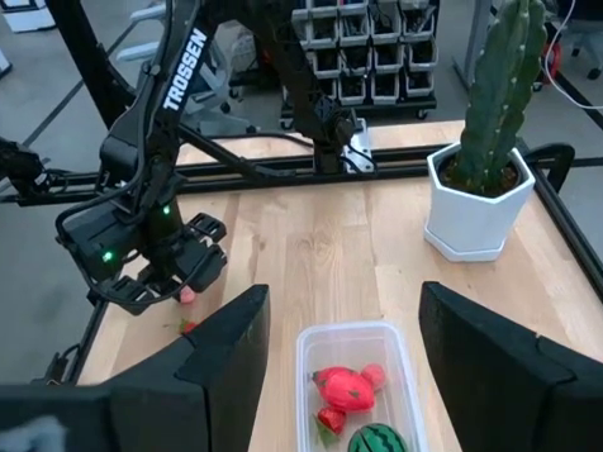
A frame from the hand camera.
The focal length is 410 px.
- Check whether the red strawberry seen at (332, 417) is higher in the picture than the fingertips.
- no
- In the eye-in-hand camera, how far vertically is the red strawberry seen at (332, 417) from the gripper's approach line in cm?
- down 30.2 cm
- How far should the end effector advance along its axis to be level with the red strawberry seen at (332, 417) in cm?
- 26.1 cm
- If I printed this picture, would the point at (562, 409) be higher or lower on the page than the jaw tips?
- lower
